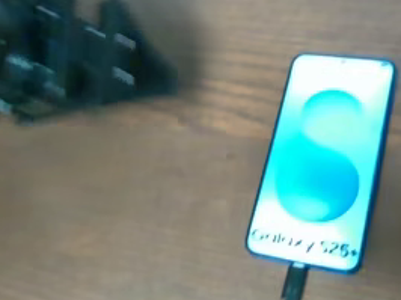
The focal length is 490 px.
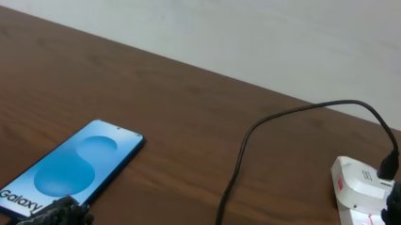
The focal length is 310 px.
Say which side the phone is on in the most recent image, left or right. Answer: left
